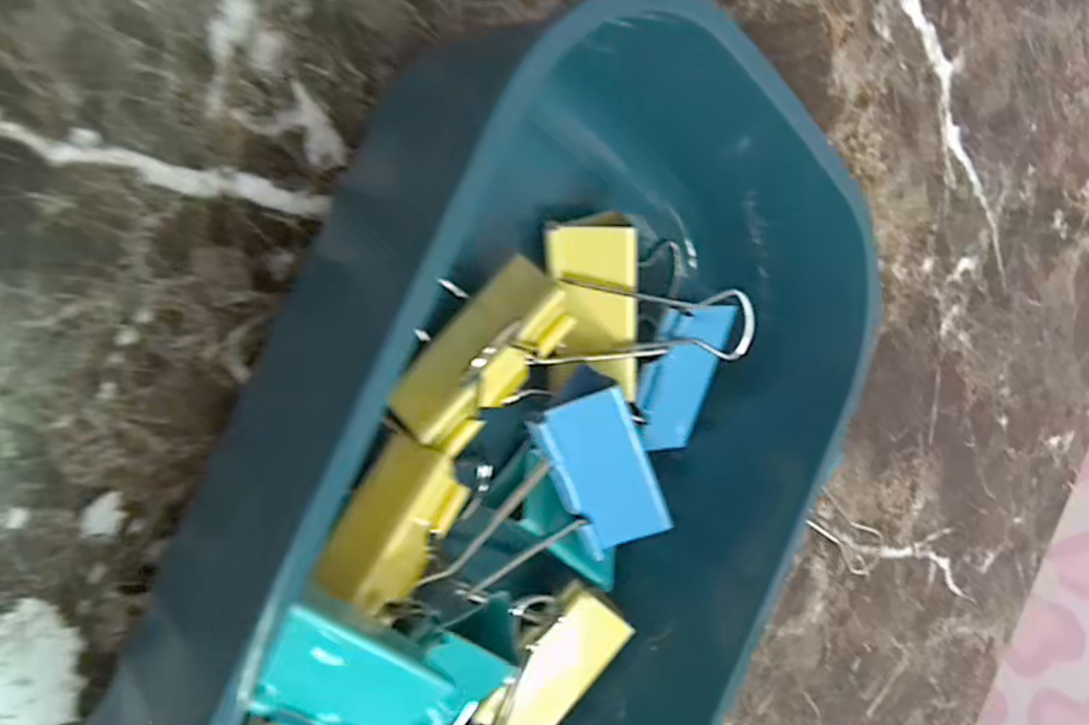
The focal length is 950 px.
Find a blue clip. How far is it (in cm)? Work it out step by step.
Pixel: (590, 444)
Opposite edges: (572, 401), (628, 542)
Size in pixels = sqrt((628 - 572)**2 + (542 - 401)**2) = 152 px
Physical size ~ 4.6 cm
Distance from the camera = focal length * physical size / size in pixels = 950 * 4.6 / 152 = 28.8 cm
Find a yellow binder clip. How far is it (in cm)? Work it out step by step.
Pixel: (515, 321)
Opposite edges: (410, 434), (553, 281)
Size in pixels = sqrt((553 - 410)**2 + (434 - 281)**2) = 209 px
Physical size ~ 5.2 cm
Distance from the camera = focal length * physical size / size in pixels = 950 * 5.2 / 209 = 23.6 cm
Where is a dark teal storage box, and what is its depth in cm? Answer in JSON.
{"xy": [610, 109], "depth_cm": 25.8}
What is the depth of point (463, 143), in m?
0.177
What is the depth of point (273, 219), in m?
0.219
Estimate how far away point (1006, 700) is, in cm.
74.6
